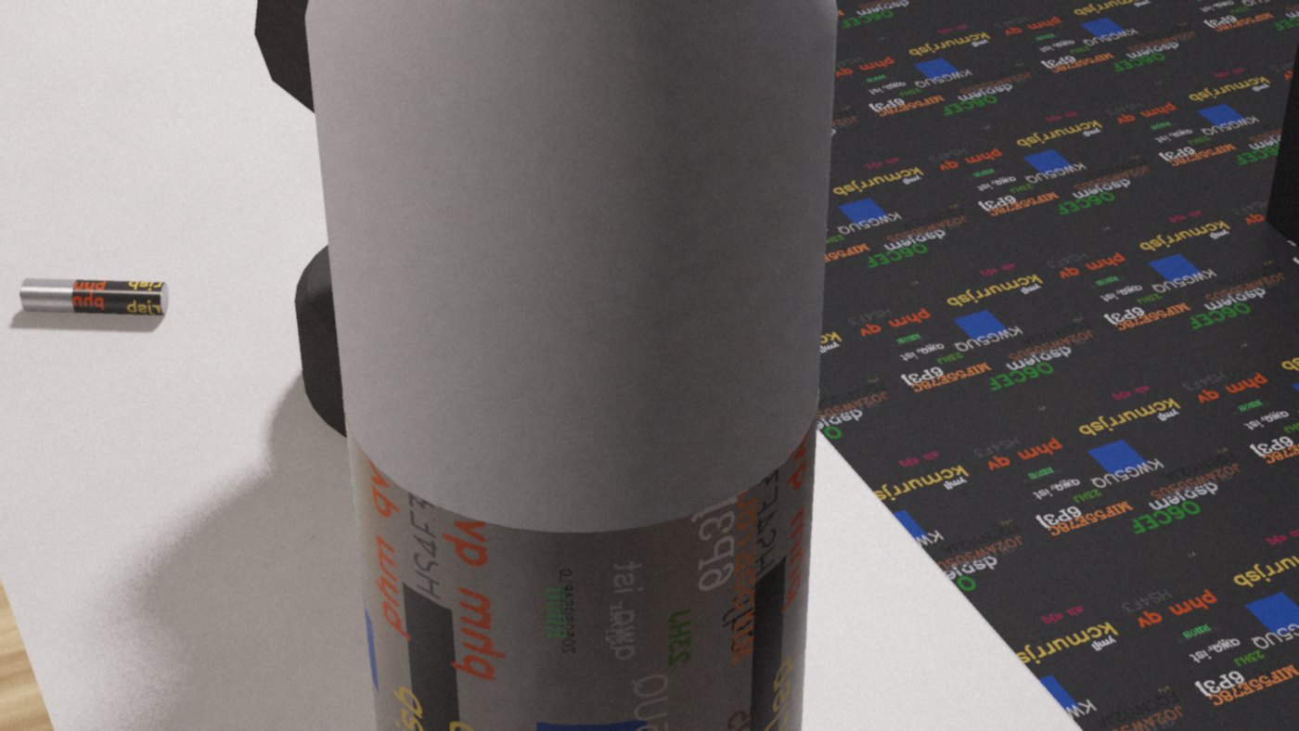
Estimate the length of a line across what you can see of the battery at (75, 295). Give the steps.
Physical span ≈ 4.6 cm
Endpoints: (19, 294), (168, 298)
Span in pixels = √((168 - 19)² + (298 - 294)²) = 149 px
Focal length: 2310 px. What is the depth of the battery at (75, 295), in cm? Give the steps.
Depth = focal length × physical span / span in pixels = 2310 × 4.6 / 149 = 71.3 cm
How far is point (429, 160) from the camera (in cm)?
35.6
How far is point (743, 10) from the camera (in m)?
0.355
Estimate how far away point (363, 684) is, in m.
0.585
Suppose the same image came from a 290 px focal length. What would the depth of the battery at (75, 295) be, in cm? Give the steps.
Depth = focal length × physical span / span in pixels = 290 × 4.6 / 149 = 9.0 cm
